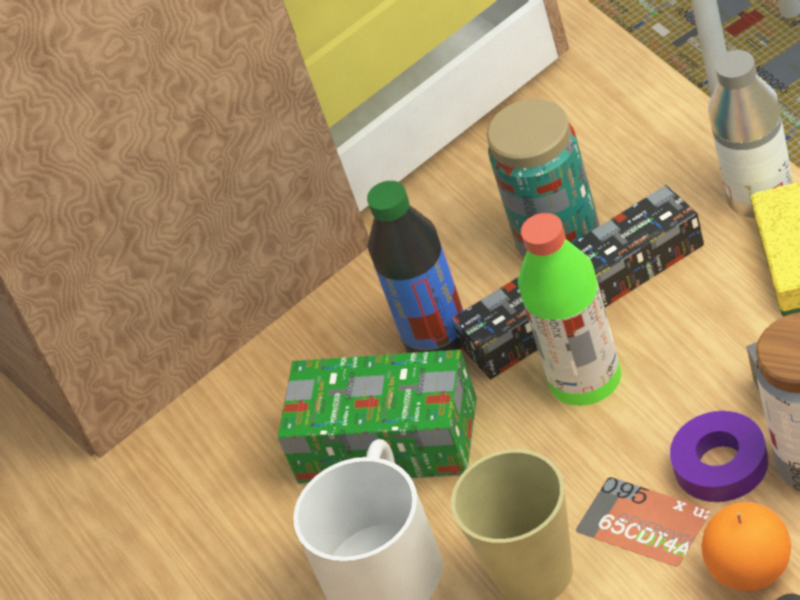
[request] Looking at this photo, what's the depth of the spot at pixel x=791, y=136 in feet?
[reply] 10.4
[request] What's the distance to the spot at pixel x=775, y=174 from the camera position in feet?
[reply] 6.4
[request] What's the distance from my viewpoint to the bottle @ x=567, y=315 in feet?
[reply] 6.0
